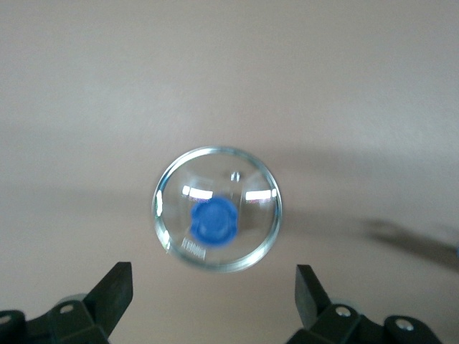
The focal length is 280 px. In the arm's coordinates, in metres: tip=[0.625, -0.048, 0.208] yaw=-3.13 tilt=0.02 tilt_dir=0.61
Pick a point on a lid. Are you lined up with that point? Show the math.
Lid: at (217, 204)
Going straight down, the gripper lands at: (224, 215)
Gap right in the picture: about -0.008 m
Gap up in the picture: about 0.013 m
Picture right, in the arm's axes = (cos(yaw), sin(yaw)) = (cos(-3.13), sin(-3.13)) = (-1.000, -0.012)
Picture up, in the arm's axes = (-sin(yaw), cos(yaw)) = (0.012, -1.000)
Move = gap right * picture right + gap up * picture up = -0.008 * (-1.000, -0.012) + 0.013 * (0.012, -1.000) = (0.008, -0.013) m
New position = tip + move = (0.625, -0.048) + (0.008, -0.013) = (0.633, -0.061) m
Length of the move = sqrt(0.008^2 + (-0.013)^2) = 0.015 m
Lined up (within 0.02 m)? 0.015 < 0.02, so yes
